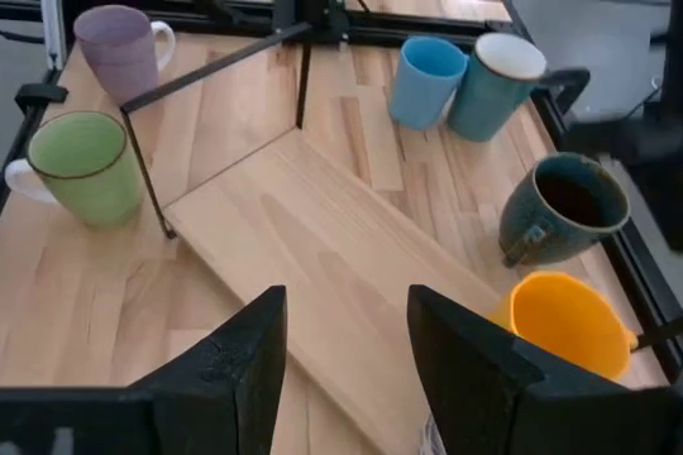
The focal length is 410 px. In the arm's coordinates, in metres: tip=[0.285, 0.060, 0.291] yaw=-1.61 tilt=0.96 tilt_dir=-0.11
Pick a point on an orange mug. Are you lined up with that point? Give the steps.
Orange mug: pixel (553, 310)
Spot straight below the gripper: (290, 443)
Gap right in the picture ≈ 0.212 m
Gap up in the picture ≈ 0.089 m
Picture right, in the arm's axes = (cos(yaw), sin(yaw)) = (cos(-1.61), sin(-1.61)) = (-0.039, -0.999)
Picture up, in the arm's axes = (-sin(yaw), cos(yaw)) = (0.999, -0.039)
Move = gap right * picture right + gap up * picture up = 0.212 * (-0.039, -0.999) + 0.089 * (0.999, -0.039) = (0.081, -0.215) m
New position = tip + move = (0.285, 0.060) + (0.081, -0.215) = (0.366, -0.155) m
Distance to move = sqrt(0.081^2 + (-0.215)^2) = 0.230 m
Lined up (within 0.02 m)? 0.230 >= 0.02, so no
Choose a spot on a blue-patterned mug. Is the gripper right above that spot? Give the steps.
Blue-patterned mug: pixel (564, 177)
Spot straight below the gripper: (290, 443)
Gap right in the picture ≈ 0.295 m
Gap up in the picture ≈ 0.260 m
Picture right, in the arm's axes = (cos(yaw), sin(yaw)) = (cos(-1.61), sin(-1.61)) = (-0.039, -0.999)
Picture up, in the arm's axes = (-sin(yaw), cos(yaw)) = (0.999, -0.039)
Move = gap right * picture right + gap up * picture up = 0.295 * (-0.039, -0.999) + 0.260 * (0.999, -0.039) = (0.248, -0.305) m
New position = tip + move = (0.285, 0.060) + (0.248, -0.305) = (0.533, -0.245) m
Distance to move = sqrt(0.248^2 + (-0.305)^2) = 0.393 m
Lined up (within 0.02 m)? 0.393 >= 0.02, so no
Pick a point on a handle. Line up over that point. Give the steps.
Handle: pixel (19, 168)
Spot straight below the gripper: (290, 443)
Gap right in the picture ≈ -0.267 m
Gap up in the picture ≈ 0.214 m
Picture right, in the arm's axes = (cos(yaw), sin(yaw)) = (cos(-1.61), sin(-1.61)) = (-0.039, -0.999)
Picture up, in the arm's axes = (-sin(yaw), cos(yaw)) = (0.999, -0.039)
Move = gap right * picture right + gap up * picture up = -0.267 * (-0.039, -0.999) + 0.214 * (0.999, -0.039) = (0.224, 0.258) m
New position = tip + move = (0.285, 0.060) + (0.224, 0.258) = (0.509, 0.318) m
Distance to move = sqrt(0.224^2 + 0.258^2) = 0.342 m
Already lined up (within 0.02 m)? 0.342 >= 0.02, so no
